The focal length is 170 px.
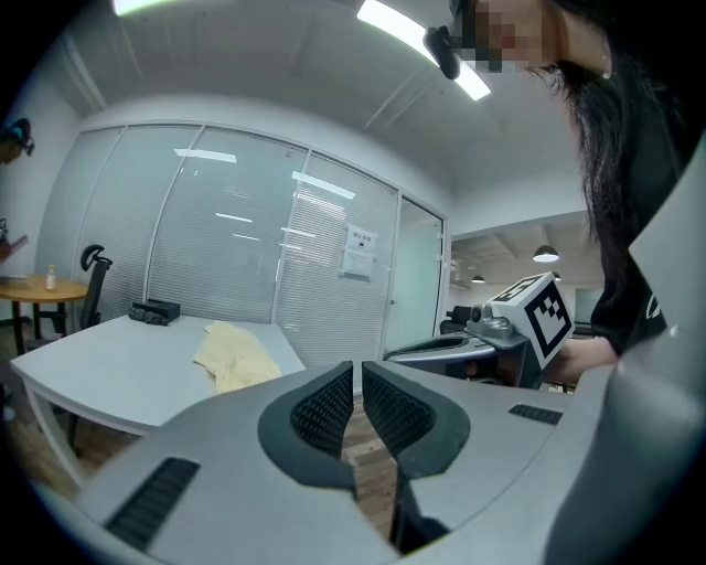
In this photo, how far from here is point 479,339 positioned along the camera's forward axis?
0.467 feet

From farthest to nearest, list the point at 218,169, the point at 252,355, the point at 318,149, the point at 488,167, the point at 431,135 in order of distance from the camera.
the point at 431,135 → the point at 488,167 → the point at 318,149 → the point at 218,169 → the point at 252,355

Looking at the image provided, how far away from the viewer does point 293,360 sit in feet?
2.163

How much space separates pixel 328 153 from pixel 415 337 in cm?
230.0

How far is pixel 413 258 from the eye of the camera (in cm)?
196.6

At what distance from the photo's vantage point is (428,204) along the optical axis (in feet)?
6.659

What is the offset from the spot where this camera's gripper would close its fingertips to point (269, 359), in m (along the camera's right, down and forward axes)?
(-0.350, 0.263, 0.495)

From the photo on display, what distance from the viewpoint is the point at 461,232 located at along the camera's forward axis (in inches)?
83.06

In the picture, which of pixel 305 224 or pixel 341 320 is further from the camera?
pixel 341 320

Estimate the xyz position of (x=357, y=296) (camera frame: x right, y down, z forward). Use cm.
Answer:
(4.2, 13.6, 157.2)

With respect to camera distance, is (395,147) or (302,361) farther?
(395,147)

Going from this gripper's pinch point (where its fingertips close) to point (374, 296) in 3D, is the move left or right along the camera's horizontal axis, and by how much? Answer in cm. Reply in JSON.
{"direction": "right", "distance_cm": 20.2}

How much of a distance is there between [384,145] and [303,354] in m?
2.535

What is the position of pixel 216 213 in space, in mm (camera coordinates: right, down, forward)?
(-1071, -538, 1037)

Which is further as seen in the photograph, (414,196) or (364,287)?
(414,196)

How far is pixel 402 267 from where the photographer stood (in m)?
1.872

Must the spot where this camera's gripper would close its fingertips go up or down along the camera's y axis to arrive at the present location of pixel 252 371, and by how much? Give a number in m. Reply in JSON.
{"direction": "down", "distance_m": 0.245}

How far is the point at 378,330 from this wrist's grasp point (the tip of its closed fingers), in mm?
1645

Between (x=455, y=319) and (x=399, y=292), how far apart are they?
69.7 cm

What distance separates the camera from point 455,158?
2.289 m

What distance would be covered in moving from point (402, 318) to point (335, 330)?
2.710 ft

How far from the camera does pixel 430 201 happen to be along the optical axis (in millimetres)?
2056

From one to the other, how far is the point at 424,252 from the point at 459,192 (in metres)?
1.285

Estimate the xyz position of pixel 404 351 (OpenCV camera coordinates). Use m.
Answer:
(0.052, 0.071, 0.159)

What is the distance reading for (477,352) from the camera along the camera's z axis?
118 mm

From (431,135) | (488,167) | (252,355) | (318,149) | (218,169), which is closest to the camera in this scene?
(252,355)

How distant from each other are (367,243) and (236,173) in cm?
135.1
